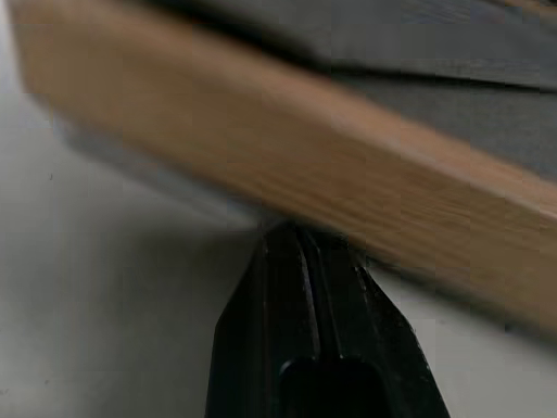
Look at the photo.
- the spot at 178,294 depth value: 3 inches
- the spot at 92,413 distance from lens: 3 inches
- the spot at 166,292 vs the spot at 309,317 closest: the spot at 309,317
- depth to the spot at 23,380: 3 inches
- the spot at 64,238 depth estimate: 3 inches
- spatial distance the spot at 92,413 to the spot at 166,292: 1 inch
